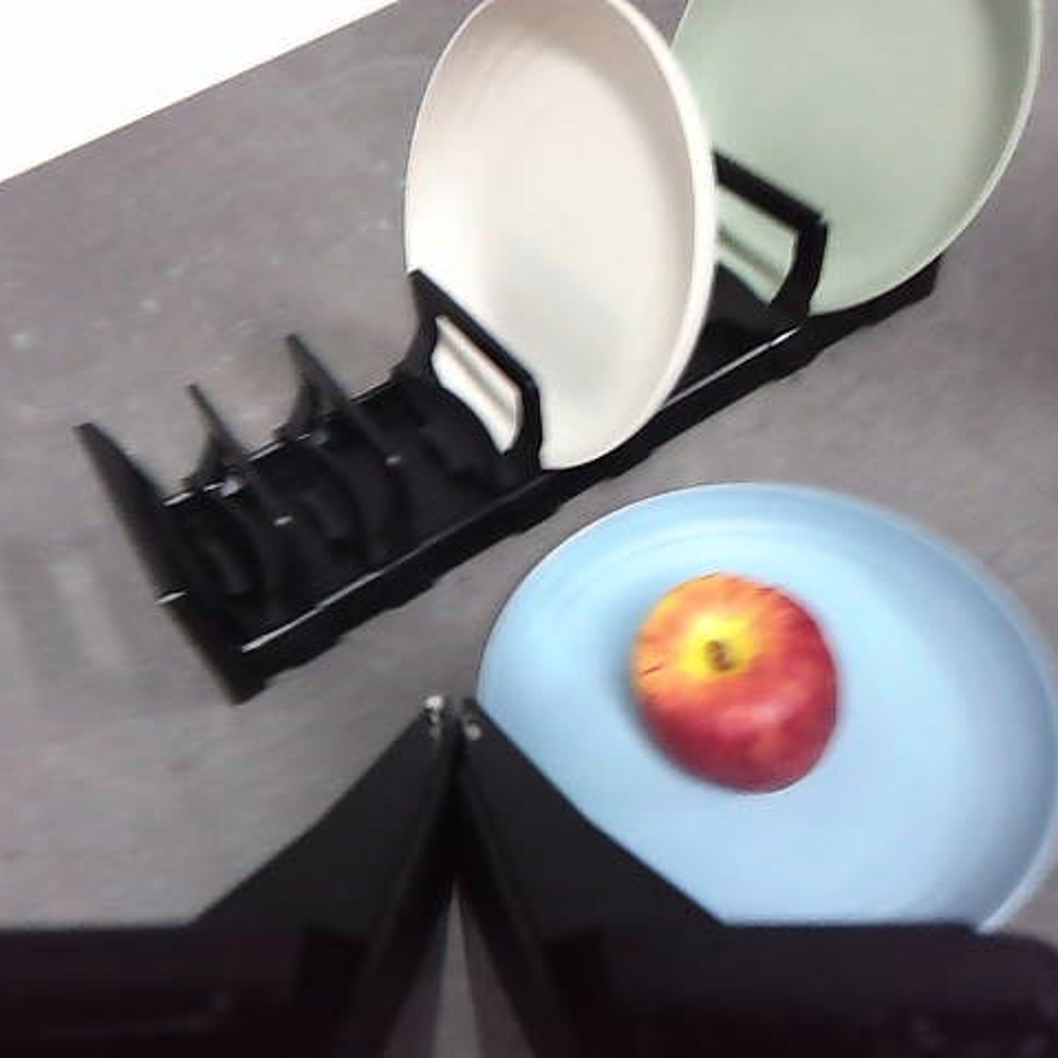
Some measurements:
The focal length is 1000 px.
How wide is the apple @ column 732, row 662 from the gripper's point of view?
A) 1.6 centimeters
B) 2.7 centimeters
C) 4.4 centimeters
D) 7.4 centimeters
D)
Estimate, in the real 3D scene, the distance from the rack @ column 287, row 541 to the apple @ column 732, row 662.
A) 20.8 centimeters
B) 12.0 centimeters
A)
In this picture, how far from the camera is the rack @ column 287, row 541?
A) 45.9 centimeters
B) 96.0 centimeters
A)
